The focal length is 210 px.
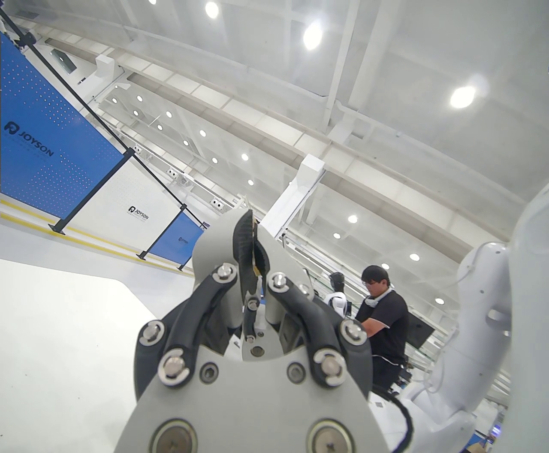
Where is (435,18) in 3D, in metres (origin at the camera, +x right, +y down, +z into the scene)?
(3.651, -4.372, 3.676)

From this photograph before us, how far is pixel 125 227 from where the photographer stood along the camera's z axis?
9.102ft

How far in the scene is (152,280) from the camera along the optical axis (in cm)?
276.4

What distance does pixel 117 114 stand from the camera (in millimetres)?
8530

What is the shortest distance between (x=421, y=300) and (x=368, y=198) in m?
4.71

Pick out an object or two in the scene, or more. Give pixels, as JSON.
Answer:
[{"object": "thin key", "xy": [257, 270]}]

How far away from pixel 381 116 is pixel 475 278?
7.67 meters

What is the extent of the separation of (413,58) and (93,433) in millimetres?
7274

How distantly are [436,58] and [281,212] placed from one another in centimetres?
539.6

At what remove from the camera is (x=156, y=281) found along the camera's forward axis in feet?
9.35

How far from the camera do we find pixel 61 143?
5.392 ft

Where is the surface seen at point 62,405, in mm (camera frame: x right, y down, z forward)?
(-250, 224, 226)

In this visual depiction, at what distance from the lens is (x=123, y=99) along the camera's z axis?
8.40m

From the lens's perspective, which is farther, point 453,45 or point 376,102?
point 376,102

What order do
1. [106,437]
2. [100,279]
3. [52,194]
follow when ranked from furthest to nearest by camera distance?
[52,194]
[100,279]
[106,437]

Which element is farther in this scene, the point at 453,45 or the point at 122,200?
the point at 453,45

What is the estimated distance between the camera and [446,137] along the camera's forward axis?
5.61 meters

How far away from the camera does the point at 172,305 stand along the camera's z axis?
8.296 feet
